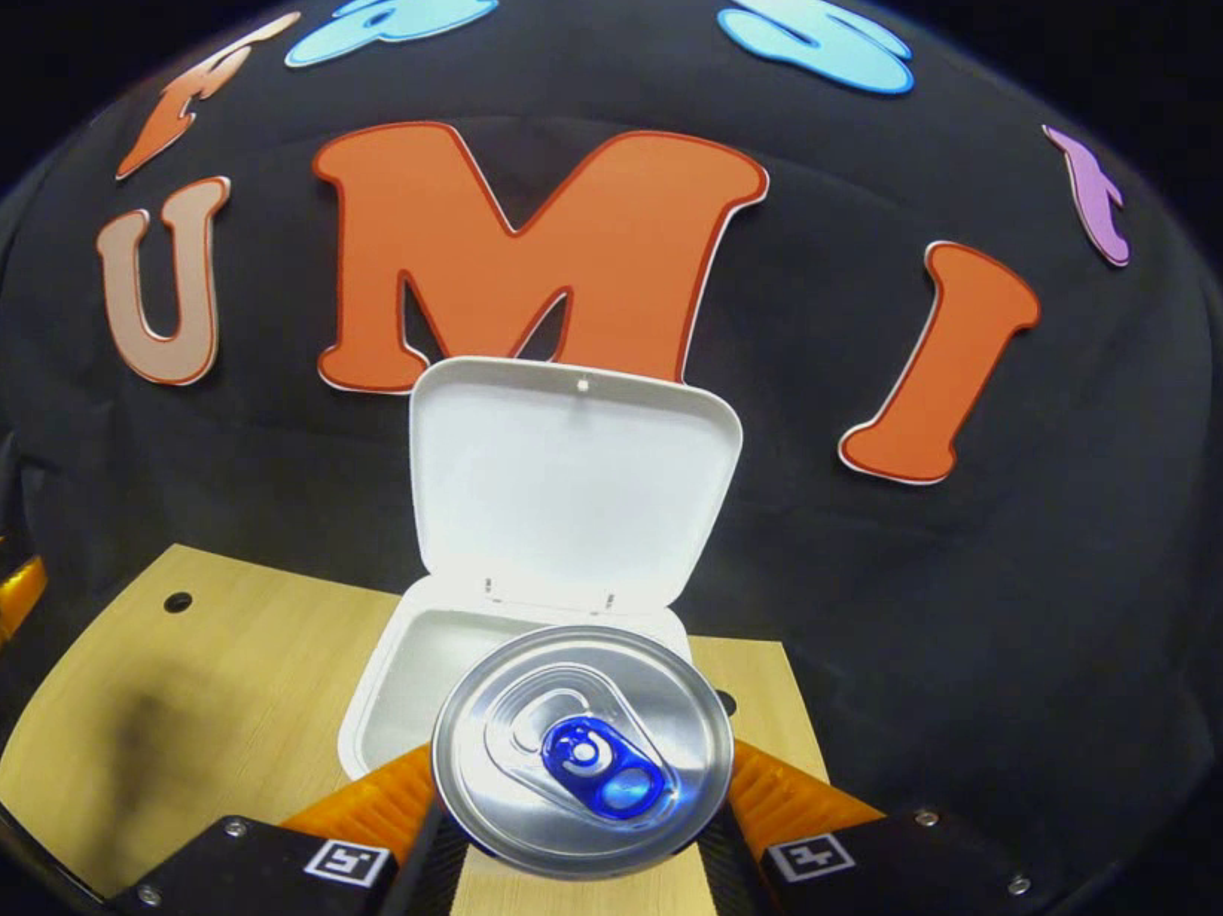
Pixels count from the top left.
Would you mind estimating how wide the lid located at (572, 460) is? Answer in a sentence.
The lid located at (572, 460) is roughly 19.0 cm across.
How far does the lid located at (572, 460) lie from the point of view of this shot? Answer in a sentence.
Looking through the camera, the lid located at (572, 460) is about 27.3 cm away.
